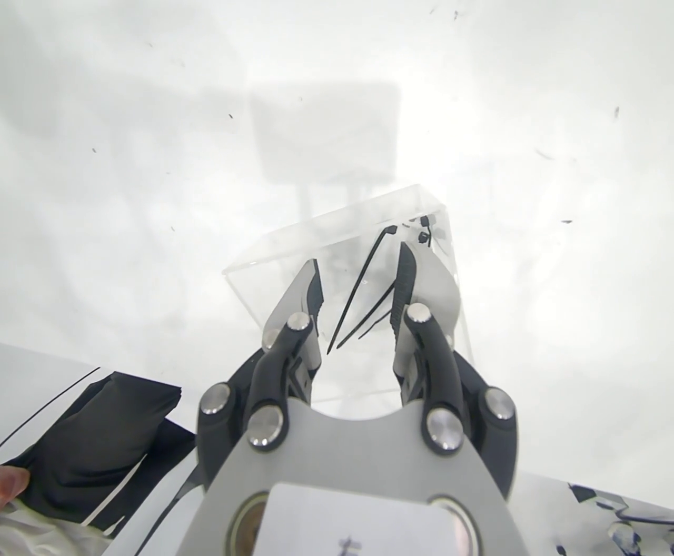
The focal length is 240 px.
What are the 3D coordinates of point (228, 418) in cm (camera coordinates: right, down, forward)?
(-3.6, 4.4, 6.6)

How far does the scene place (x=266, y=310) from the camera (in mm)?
160

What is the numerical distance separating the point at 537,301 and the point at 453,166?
9.9 centimetres

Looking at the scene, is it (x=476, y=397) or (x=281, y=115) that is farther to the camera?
(x=281, y=115)

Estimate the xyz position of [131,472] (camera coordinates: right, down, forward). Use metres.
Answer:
(-0.552, 0.520, 0.572)

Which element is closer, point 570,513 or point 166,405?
point 166,405

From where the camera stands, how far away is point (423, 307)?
0.088 metres

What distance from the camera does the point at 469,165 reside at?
111 mm

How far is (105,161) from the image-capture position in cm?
12.2

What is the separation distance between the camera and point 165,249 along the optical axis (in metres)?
0.143

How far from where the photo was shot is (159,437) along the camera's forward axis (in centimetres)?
63.2

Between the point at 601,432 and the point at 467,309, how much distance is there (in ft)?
0.587

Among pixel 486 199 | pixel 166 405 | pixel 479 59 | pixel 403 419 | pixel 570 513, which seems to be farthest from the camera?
pixel 570 513

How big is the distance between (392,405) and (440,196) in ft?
0.572

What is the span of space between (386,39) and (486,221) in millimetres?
92

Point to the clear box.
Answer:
(337,232)

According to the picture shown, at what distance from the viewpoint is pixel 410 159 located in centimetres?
11.2

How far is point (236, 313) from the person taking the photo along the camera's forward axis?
163mm
